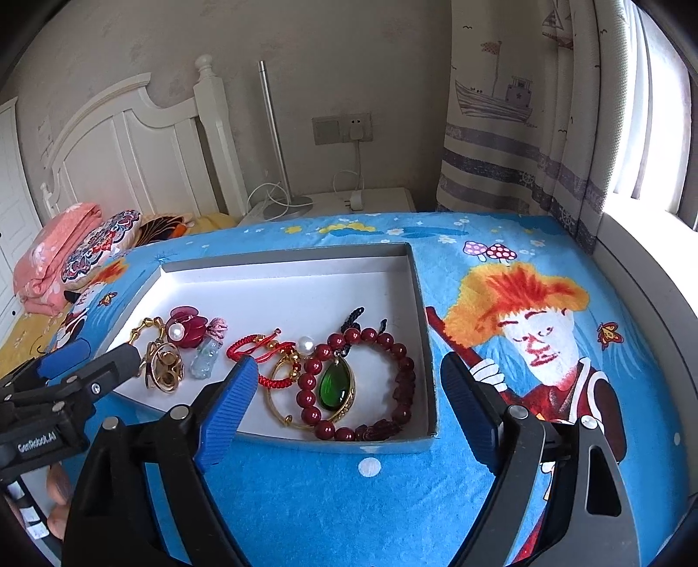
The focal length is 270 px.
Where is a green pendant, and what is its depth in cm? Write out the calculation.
Location: (335, 382)
Endpoints: (320, 380), (350, 386)
Span in the image = √((350 - 320)² + (386 - 380)²) = 31 px
Real span ≈ 1.9 cm
Distance from the camera = focal length × real span / span in the image = 270 × 1.9 / 31 = 16.5 cm
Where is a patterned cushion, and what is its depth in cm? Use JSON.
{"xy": [122, 237], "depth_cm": 59.0}
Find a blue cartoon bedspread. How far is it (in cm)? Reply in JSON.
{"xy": [512, 294], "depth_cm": 21.9}
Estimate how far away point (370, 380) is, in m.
0.173
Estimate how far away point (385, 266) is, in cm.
25.2
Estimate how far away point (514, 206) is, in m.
0.463
